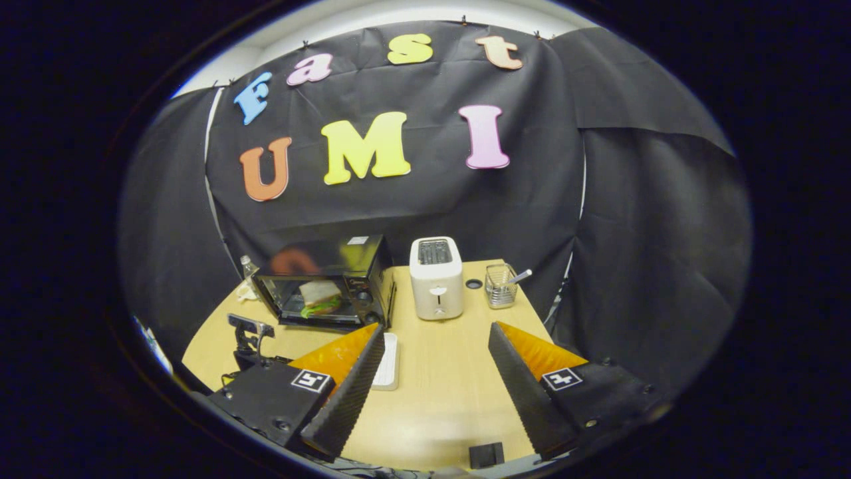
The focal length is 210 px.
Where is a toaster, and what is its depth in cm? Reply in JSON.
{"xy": [435, 258], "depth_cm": 49.1}
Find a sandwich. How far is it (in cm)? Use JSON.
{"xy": [320, 291], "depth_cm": 50.3}
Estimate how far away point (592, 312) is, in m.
0.709
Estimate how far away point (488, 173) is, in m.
0.732
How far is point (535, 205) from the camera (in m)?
0.772
